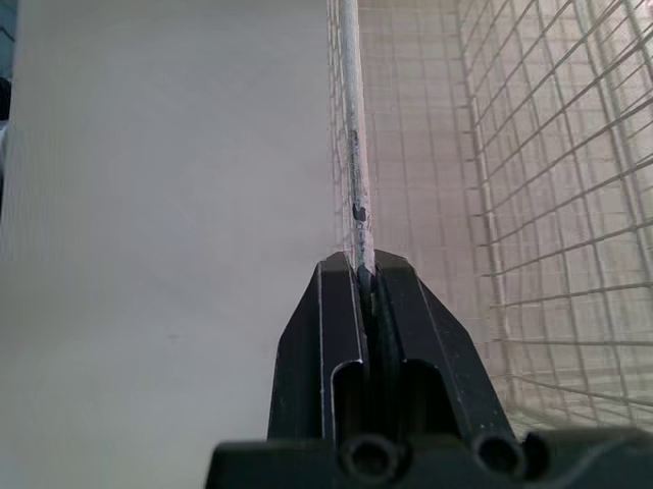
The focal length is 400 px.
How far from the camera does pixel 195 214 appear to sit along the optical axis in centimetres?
20.9

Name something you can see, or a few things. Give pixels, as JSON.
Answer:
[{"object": "thin wire", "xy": [355, 172]}]

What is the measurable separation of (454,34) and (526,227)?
12.1cm

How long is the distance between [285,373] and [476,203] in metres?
0.18

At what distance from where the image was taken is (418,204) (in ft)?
0.69

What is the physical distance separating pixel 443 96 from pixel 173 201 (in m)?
0.16

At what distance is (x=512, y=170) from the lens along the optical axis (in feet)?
0.69

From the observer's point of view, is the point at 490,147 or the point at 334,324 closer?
the point at 334,324

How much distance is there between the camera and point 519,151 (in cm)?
21.3

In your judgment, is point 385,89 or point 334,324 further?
point 385,89

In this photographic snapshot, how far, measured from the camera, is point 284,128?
219mm

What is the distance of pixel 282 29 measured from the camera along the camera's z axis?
0.763 ft

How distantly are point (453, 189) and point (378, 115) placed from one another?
0.06 m

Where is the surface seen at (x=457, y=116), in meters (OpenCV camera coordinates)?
(0.076, -0.071, 0.220)

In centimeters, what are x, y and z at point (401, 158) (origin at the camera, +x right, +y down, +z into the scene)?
(4.3, -4.7, 21.6)

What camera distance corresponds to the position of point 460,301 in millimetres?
199

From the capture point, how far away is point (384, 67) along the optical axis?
227mm
